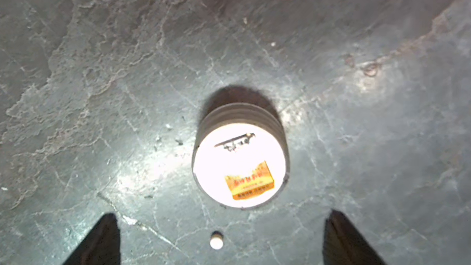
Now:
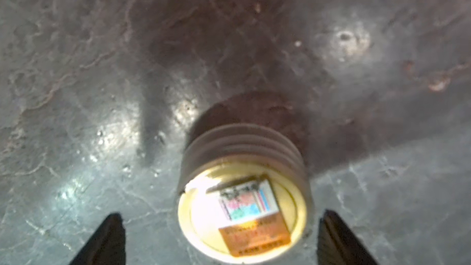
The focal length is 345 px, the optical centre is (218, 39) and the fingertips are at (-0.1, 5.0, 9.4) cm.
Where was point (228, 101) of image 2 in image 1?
[228, 86]
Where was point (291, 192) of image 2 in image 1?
[274, 146]
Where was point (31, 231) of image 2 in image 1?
[87, 193]
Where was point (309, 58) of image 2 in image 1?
[281, 54]
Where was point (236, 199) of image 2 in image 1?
[234, 151]
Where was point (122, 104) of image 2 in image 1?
[157, 90]
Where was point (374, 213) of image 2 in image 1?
[340, 174]
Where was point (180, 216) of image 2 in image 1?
[196, 174]
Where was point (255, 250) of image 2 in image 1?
[250, 194]
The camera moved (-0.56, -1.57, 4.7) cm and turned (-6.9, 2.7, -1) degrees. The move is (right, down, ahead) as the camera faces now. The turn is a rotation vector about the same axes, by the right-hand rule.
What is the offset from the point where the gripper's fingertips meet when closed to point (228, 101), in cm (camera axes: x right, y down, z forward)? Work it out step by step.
Same point in image 1: (228, 86)
Lens distortion: small
Without the rotation = (228, 86) rotated by (6.9, -2.7, 1) degrees = (211, 44)
Disparity in y = 44 − 101 = -57 px
Pixels from centre = 44 − 39 = 5 px
Depth = (focal length × move down − pixels from centre × move ahead) / disparity = (345 × (-1.57) − 5 × 4.7) / (-57) = (-541.65 − 23.5) / (-57) = -565.15 / (-57) = 9.9 cm
Right of the camera = (x − centre x) × depth / focal length = (228 − 218) × 9.9 / 345 = 0.3 cm
Down from the camera = (y − centre y) × depth / focal length = (101 − 39) × 9.9 / 345 = 1.8 cm
From the fingertips = (right, down, depth) − fingertips = (0.3, 1.8, 9.9) − (-0.1, 5.0, 9.4) = (0.4, -3.2, 0.5) cm
If I closed now, would that point be between the fingertips? no
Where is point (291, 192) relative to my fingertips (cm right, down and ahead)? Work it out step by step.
Same point in image 1: (274, 146)
Lens distortion: small
Without the rotation = (274, 146) rotated by (6.9, -2.7, 1) degrees = (255, 102)
Disparity in y = 102 − 192 = -90 px
Pixels from centre = 102 − 39 = 63 px
Depth = (focal length × move down − pixels from centre × move ahead) / disparity = (345 × (-1.57) − 63 × 4.7) / (-90) = (-541.65 − 296.1) / (-90) = -837.75 / (-90) = 9.3 cm
Right of the camera ≈ 2.0 cm
Down from the camera ≈ 3.9 cm
From the fingertips = (right, down, depth) − fingertips = (2.0, 3.9, 9.3) − (-0.1, 5.0, 9.4) = (2.1, -1.1, -0.1) cm
If I closed now, would that point be between the fingertips? maybe
